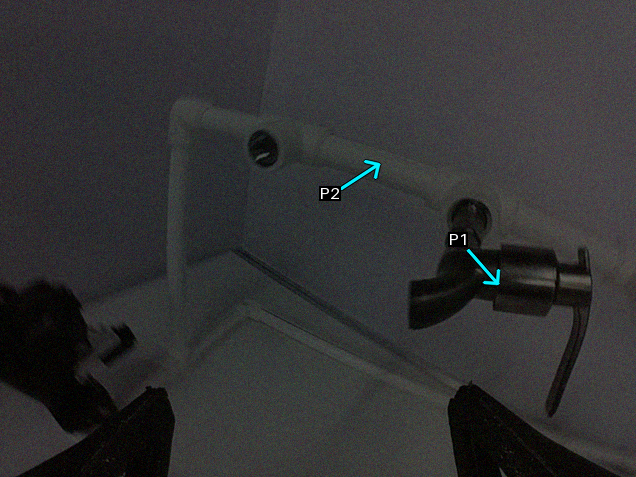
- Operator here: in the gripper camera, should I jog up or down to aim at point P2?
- up
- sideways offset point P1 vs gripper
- 71 mm to the right
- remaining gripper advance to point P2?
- about 174 mm
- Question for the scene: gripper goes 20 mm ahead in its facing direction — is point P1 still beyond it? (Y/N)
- Y
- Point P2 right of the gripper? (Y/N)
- Y
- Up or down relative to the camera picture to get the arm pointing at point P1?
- up
